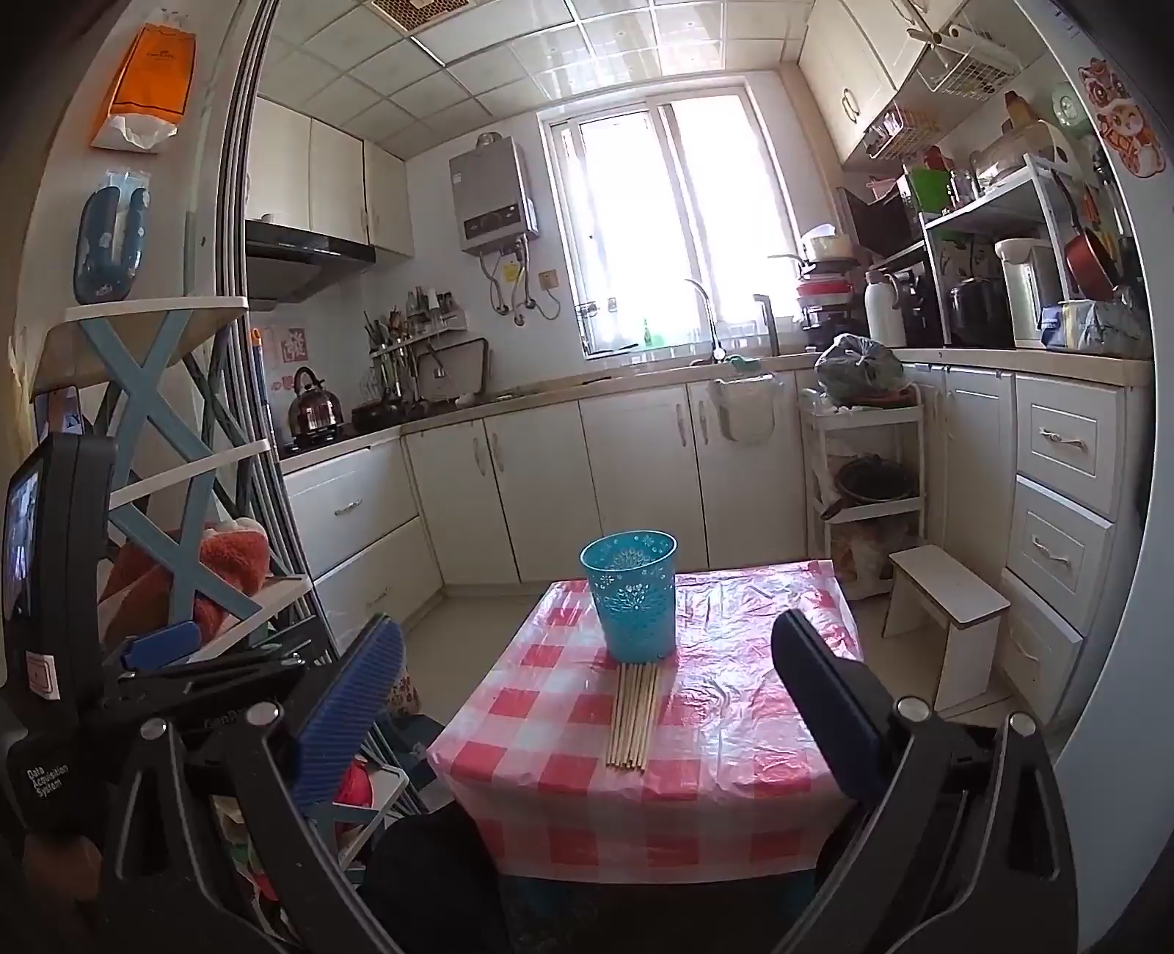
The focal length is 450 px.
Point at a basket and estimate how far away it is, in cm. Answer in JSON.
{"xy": [637, 610], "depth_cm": 57.3}
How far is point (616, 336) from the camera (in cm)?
204.3
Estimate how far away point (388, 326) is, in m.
2.09
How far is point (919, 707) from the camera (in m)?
0.07
